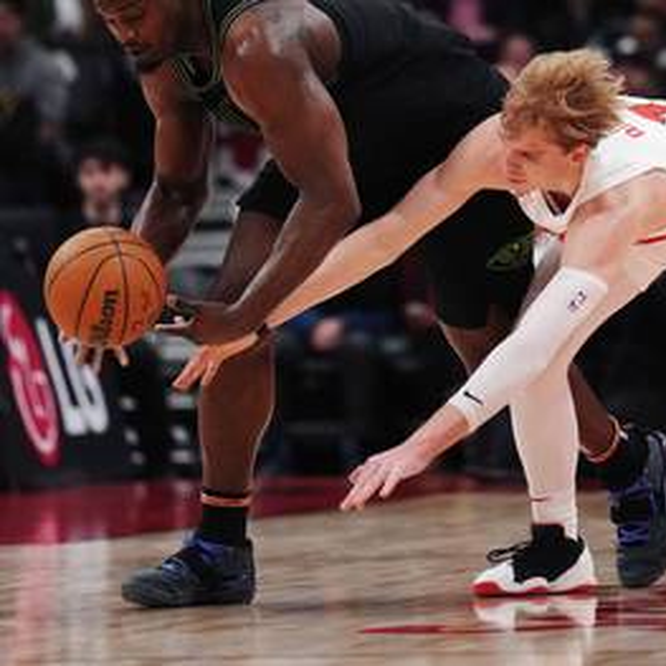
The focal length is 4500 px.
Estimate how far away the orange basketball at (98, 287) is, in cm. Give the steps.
Endpoints: (43, 287), (167, 287)
True size ≈ 25.1 cm
Size in pixels = 167 − 43 = 124 px
Distance from the camera = focal length × true size / size in pixels = 4500 × 25.1 / 124 = 910.9 cm
